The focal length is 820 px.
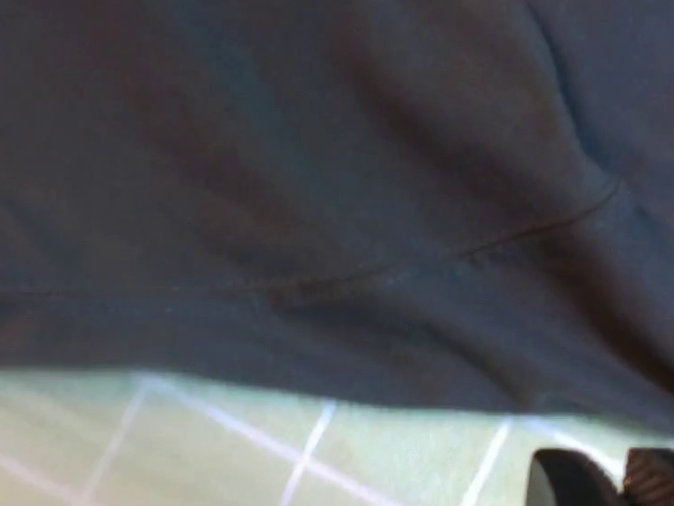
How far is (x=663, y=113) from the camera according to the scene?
0.246 metres

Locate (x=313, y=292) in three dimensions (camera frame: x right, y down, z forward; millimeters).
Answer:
(-6, 11, 222)

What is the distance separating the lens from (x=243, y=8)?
0.737ft

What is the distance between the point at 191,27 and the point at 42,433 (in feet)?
0.373

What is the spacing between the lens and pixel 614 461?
0.781 feet

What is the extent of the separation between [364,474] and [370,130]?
0.312 feet

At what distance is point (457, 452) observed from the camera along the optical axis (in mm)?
230

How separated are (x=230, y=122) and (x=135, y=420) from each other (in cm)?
8.3

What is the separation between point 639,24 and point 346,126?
0.092 metres

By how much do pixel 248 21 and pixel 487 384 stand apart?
119 millimetres

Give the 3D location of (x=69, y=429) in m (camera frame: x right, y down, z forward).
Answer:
(-0.070, 0.046, 0.211)

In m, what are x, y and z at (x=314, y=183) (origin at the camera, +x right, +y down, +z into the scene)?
(-0.006, -0.019, 0.225)

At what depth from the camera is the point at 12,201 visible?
0.209m

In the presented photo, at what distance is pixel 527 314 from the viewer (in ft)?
0.759

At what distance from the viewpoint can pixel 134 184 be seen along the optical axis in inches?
8.49

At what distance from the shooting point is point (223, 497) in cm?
21.7

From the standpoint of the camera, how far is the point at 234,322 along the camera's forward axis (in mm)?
218

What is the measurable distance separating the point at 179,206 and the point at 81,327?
4.1 centimetres
